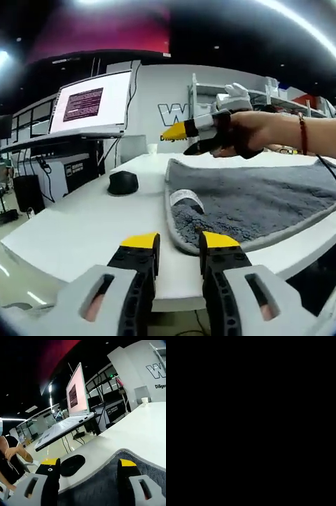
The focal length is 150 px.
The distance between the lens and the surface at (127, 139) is 243.9cm.
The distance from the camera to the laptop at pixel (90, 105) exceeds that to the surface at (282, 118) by 25.5cm.
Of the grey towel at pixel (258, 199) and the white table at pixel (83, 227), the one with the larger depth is the grey towel.
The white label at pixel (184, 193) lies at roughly 18.1cm from the camera.
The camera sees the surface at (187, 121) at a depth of 24.9cm.
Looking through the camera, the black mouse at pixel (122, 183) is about 26.2cm away.
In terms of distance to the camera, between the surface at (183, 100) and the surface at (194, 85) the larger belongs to the surface at (183, 100).
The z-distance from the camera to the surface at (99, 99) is 43.1cm.
